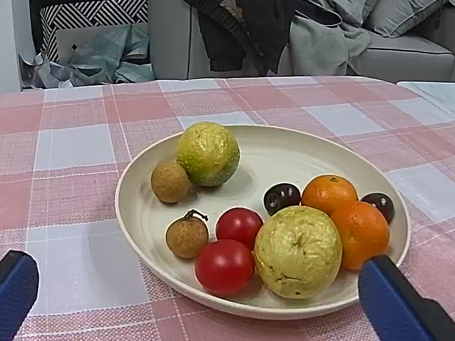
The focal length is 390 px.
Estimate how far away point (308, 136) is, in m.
0.33
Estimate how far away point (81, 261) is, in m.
0.23
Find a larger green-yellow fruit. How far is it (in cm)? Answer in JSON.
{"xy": [206, 150], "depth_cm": 27.7}
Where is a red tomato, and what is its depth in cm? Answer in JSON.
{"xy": [226, 266], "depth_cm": 19.8}
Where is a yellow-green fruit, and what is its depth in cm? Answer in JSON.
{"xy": [300, 249], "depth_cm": 18.6}
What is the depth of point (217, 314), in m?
0.20
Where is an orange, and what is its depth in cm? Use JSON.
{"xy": [362, 226], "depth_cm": 20.9}
